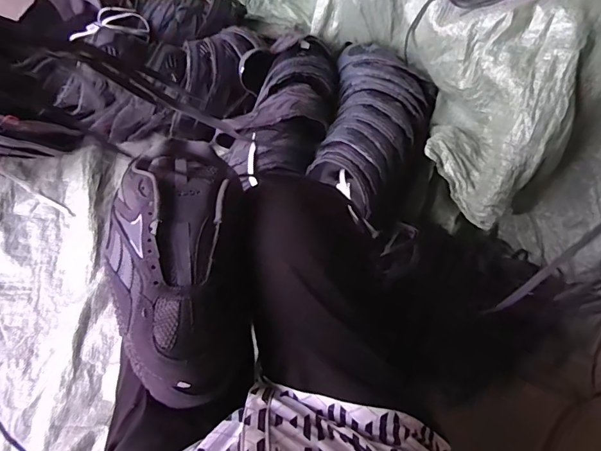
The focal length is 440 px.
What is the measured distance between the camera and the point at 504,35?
0.691 metres

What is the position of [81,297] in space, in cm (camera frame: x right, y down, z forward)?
(-41.5, 13.7, 83.5)

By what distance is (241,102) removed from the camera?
89.4 cm

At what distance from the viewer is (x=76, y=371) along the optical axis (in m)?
0.786

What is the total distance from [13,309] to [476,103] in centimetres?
93.1

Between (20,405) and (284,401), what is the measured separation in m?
0.613

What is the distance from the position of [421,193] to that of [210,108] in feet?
1.460

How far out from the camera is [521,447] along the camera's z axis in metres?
0.701

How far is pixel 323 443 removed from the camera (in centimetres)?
37.2

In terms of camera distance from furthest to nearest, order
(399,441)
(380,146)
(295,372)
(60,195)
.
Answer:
(60,195) → (380,146) → (295,372) → (399,441)

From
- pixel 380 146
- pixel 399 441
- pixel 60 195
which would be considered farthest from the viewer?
pixel 60 195

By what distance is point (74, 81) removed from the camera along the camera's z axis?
0.769 metres

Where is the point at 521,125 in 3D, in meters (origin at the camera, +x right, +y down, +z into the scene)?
(0.335, -0.152, 0.670)

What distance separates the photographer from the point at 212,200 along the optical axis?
41.8 centimetres

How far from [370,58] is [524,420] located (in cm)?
70.9

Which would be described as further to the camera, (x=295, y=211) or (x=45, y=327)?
(x=45, y=327)

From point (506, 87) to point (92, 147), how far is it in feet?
2.590

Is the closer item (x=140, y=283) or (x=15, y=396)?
(x=140, y=283)

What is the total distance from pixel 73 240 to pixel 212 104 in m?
0.392

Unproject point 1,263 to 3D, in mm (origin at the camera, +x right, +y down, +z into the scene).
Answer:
(-585, 73, 862)

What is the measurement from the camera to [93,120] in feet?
2.822

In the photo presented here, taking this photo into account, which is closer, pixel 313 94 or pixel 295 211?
pixel 295 211

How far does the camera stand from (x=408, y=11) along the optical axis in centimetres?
83.0
